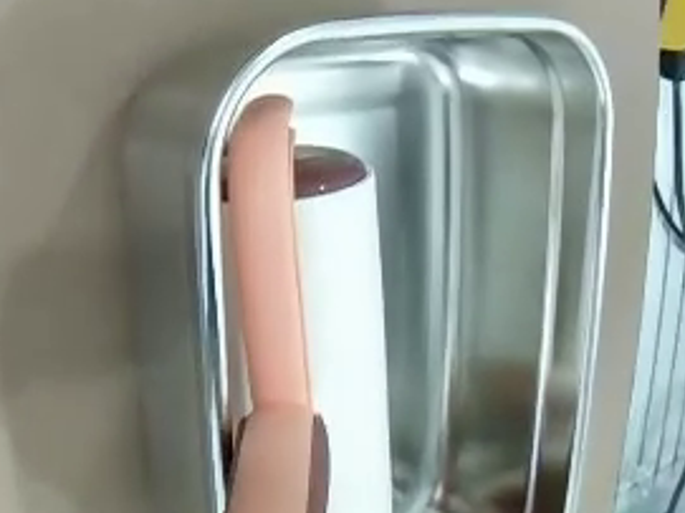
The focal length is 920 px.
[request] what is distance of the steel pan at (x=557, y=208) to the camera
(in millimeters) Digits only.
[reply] 255
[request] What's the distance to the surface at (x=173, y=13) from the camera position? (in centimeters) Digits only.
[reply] 21.6
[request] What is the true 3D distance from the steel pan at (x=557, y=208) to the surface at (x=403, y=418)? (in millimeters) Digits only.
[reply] 87
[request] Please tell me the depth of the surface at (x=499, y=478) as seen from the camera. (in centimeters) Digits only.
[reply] 29.0
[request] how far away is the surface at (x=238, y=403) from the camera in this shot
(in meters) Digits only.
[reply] 0.188
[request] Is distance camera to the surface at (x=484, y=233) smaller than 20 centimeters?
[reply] no
